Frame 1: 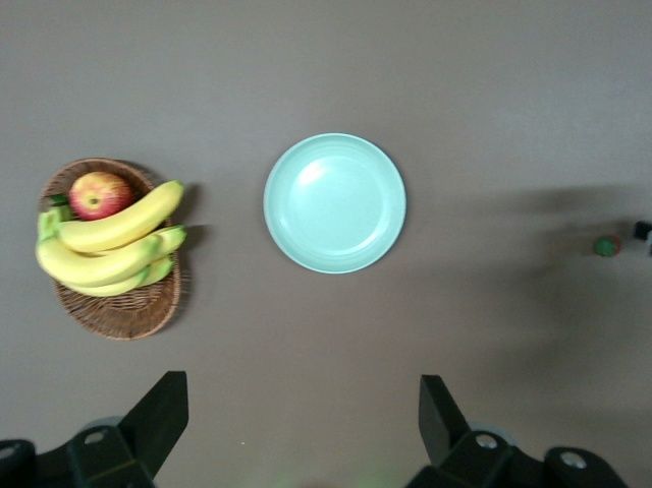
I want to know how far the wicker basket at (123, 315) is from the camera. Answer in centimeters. Approx. 62.9 centimetres
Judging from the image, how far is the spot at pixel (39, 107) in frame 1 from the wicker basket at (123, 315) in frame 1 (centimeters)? Approx. 33.7 centimetres
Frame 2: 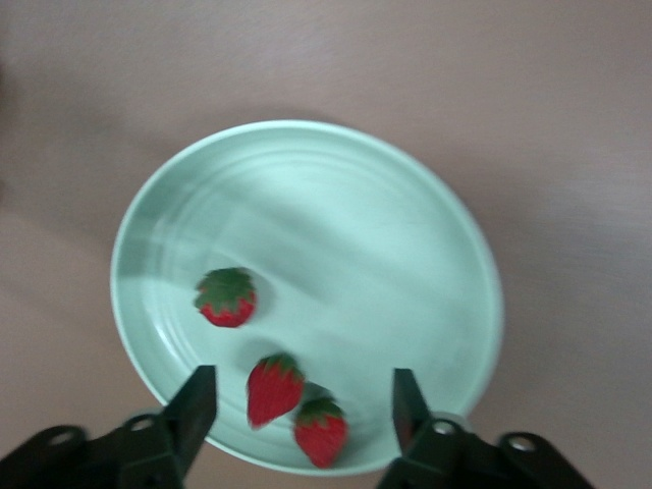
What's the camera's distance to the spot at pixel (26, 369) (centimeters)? Approx. 27.2 centimetres
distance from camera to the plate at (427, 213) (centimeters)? Approx. 18.6 centimetres
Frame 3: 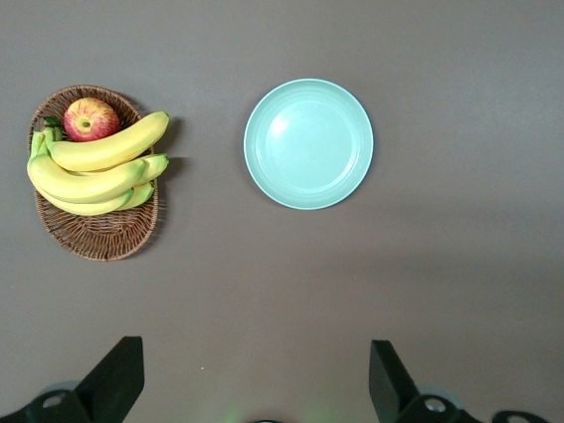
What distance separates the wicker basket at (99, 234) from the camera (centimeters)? Approx. 65.3 centimetres
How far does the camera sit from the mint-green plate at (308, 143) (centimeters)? Approx. 61.2 centimetres
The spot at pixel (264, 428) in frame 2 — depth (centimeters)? Approx. 24.3 centimetres
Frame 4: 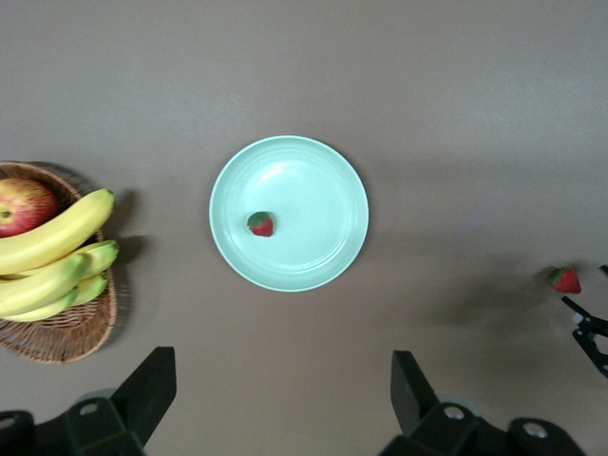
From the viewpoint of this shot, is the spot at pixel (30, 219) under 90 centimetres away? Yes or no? Yes
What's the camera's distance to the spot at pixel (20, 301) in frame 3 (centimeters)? Approx. 69.2 centimetres
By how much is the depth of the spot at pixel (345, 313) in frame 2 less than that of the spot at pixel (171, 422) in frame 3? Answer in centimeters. 50.5 centimetres
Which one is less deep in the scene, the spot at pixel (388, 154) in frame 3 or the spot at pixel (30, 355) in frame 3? The spot at pixel (388, 154) in frame 3
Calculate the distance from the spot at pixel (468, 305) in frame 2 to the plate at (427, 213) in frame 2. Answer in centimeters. Approx. 5.2 centimetres
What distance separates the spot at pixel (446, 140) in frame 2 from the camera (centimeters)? Approx. 18.8 centimetres
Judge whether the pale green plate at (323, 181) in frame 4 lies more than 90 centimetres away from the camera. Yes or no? No
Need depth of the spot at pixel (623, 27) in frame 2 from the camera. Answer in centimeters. Approx. 16.5 centimetres
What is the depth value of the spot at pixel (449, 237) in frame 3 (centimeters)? Approx. 63.3 centimetres
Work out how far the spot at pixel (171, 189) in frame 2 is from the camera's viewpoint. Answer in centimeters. Approx. 19.5 centimetres
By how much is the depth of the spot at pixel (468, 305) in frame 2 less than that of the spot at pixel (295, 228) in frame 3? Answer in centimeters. 44.6 centimetres
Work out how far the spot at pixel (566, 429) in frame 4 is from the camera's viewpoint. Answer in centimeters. Approx. 55.2 centimetres
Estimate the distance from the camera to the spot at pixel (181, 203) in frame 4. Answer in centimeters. Approx. 48.6 centimetres
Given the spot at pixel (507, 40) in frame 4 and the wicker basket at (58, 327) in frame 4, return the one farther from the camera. The wicker basket at (58, 327) in frame 4
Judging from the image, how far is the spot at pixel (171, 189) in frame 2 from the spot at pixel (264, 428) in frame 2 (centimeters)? Approx. 15.4 centimetres
